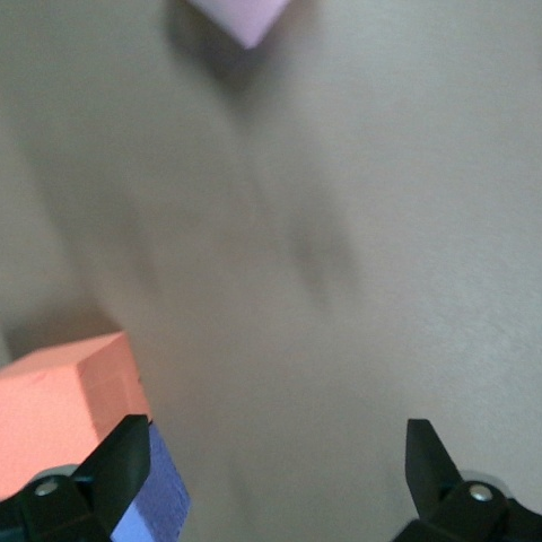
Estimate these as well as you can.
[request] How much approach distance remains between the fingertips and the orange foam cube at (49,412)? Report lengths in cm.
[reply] 4.5cm
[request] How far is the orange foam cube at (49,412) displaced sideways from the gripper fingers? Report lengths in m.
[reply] left 0.114m
